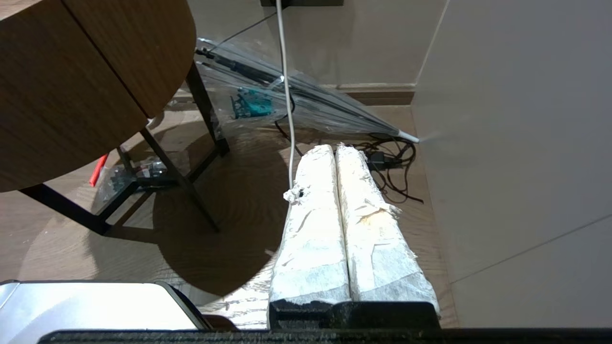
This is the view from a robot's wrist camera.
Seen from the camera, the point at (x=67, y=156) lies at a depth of 0.307 metres.
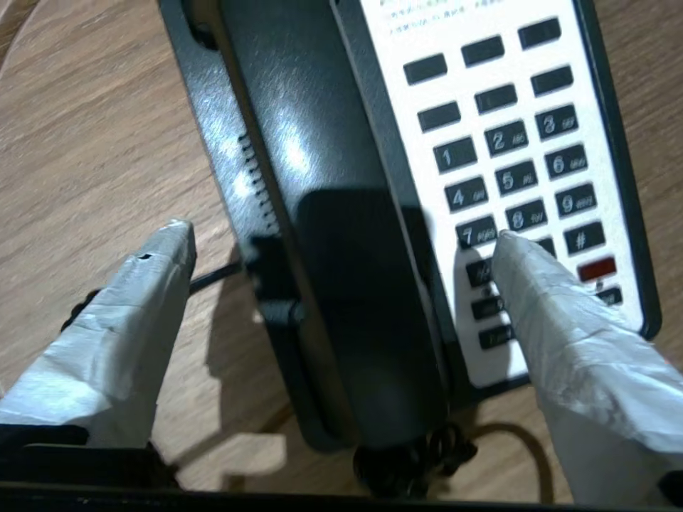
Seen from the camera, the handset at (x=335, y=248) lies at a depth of 0.133 metres.
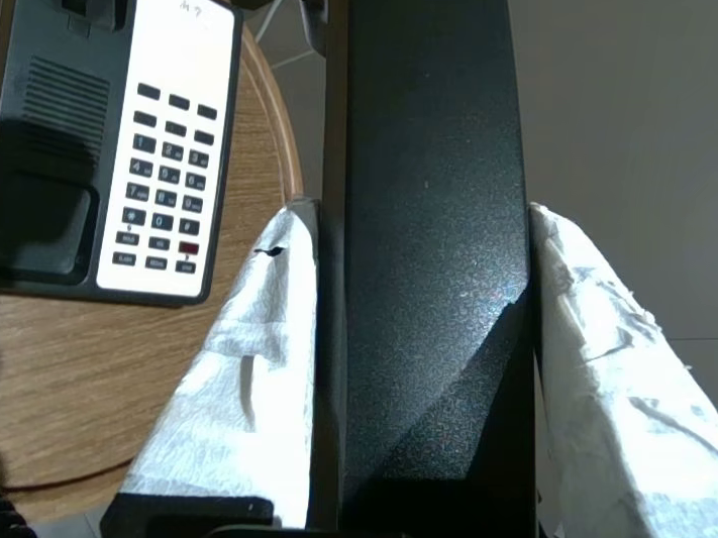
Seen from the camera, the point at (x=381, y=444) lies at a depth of 0.089 metres.
